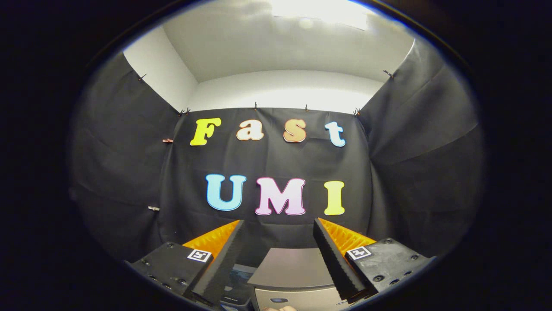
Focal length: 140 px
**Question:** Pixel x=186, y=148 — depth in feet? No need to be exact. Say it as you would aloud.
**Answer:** Four feet

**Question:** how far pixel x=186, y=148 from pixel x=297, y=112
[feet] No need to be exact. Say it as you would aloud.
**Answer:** Four feet

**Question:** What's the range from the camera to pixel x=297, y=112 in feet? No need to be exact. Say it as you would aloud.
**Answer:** Four feet

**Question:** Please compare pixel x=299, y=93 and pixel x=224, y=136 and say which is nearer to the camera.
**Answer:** Pixel x=224, y=136

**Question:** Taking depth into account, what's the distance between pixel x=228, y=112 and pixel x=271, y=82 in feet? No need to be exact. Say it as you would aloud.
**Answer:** Four feet

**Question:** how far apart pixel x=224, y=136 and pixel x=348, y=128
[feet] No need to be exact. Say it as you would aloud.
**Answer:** Four feet

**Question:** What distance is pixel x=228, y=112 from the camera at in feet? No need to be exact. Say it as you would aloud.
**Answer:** Four feet

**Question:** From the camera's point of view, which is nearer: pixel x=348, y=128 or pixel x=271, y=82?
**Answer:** Pixel x=348, y=128

